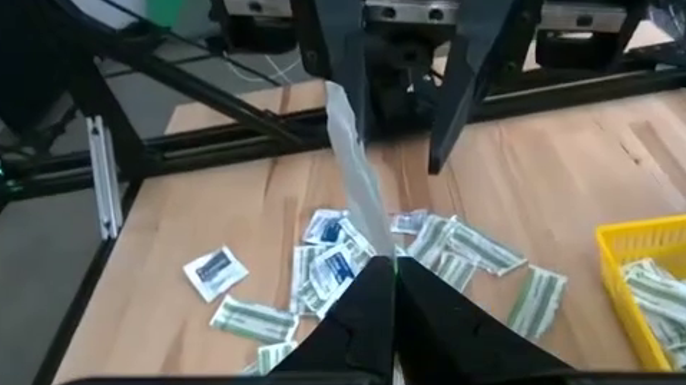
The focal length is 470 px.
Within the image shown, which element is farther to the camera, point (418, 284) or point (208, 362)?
point (208, 362)

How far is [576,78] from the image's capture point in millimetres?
595

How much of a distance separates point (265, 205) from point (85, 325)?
22.6cm

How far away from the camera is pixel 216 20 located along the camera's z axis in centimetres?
21.2

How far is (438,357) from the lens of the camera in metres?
0.067

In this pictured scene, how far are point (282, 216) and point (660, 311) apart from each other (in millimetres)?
373

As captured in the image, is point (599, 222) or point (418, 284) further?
point (599, 222)

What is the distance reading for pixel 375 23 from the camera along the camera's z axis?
205mm

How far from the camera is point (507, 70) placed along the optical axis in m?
0.192

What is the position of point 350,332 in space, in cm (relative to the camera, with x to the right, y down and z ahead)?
(0.1, 2.1, 6.8)

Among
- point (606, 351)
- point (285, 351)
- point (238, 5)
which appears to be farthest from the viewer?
point (285, 351)

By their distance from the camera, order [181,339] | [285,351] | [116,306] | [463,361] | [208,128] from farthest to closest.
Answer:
[208,128], [116,306], [181,339], [285,351], [463,361]

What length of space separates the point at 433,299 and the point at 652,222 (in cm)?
36.6

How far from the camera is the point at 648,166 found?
0.480 metres

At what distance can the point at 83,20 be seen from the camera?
0.501 metres

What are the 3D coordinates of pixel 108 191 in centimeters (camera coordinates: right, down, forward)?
(-29.0, -0.2, 57.6)

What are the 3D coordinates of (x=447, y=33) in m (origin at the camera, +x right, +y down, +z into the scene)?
(0.047, -0.071, 0.206)

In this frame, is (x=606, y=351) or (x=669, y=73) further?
(x=669, y=73)

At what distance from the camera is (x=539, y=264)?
422mm

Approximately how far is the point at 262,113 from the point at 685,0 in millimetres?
1913

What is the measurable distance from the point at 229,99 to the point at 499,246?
0.362 metres

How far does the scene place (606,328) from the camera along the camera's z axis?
1.199ft

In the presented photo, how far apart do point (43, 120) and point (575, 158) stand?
297.8 cm
